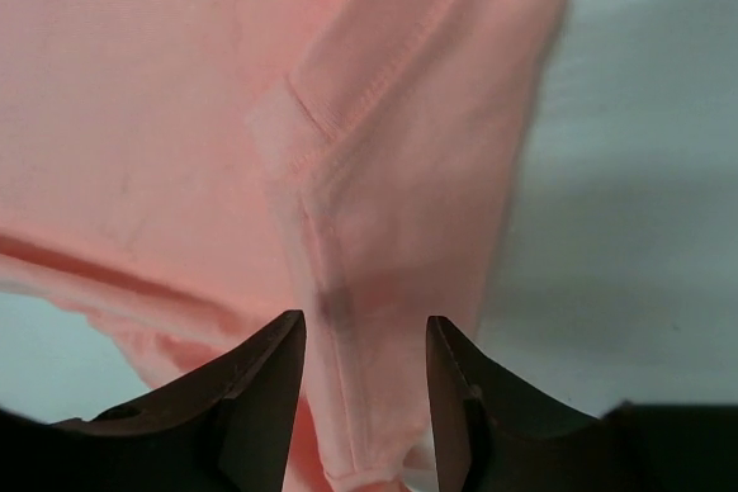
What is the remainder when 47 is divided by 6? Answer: The remainder is 5, because 6 times 7 is 42.
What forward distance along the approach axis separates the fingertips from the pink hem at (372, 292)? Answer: 23 millimetres.
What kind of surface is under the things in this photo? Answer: It is a plain, pale surface with a slight blue-green tint.
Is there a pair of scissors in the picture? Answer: No, there isn't.
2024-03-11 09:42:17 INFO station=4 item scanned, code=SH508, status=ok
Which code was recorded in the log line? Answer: SH508
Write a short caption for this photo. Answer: Gripper above a pink garment
